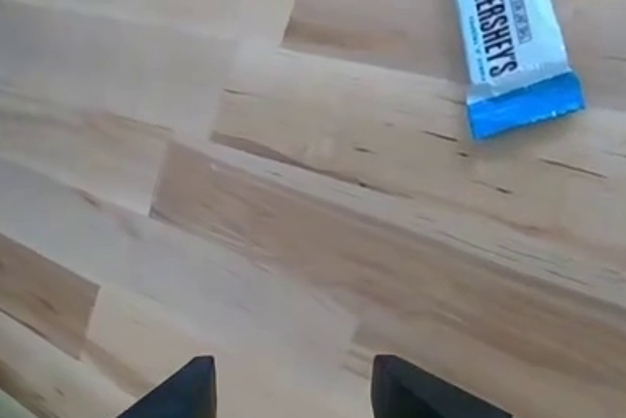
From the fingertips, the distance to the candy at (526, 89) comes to 0.13 m.
